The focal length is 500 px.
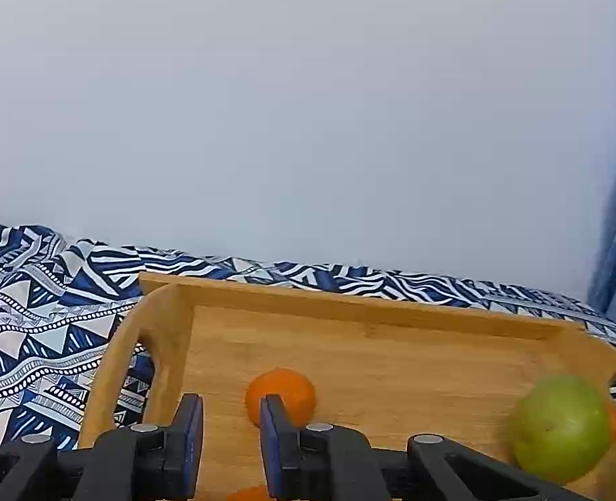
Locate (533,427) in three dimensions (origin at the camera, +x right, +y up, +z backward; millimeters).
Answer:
(118, -86, -223)

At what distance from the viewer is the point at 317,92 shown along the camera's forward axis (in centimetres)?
47.9

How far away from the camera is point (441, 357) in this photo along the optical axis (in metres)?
0.34

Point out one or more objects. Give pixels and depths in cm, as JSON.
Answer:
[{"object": "wooden tray", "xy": [371, 338], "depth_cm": 34.3}]

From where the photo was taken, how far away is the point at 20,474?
0.07 meters

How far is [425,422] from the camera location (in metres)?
0.27

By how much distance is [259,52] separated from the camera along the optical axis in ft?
1.48

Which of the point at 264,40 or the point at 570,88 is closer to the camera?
the point at 264,40

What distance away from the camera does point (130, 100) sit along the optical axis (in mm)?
444

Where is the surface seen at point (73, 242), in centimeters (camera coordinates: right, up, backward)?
(-24.1, 1.1, -47.5)

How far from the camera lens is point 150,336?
26.6 centimetres

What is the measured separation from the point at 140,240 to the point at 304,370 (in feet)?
0.92

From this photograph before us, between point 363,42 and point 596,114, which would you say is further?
point 596,114

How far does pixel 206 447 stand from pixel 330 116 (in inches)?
14.21

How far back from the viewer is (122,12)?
16.04 inches

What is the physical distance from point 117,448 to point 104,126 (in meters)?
0.43

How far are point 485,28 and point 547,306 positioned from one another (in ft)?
1.03

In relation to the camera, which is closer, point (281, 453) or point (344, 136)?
point (281, 453)
